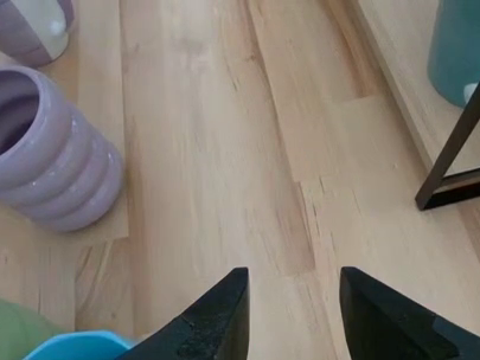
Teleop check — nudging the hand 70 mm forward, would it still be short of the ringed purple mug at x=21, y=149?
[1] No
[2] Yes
2
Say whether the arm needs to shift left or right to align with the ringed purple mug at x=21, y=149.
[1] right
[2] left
2
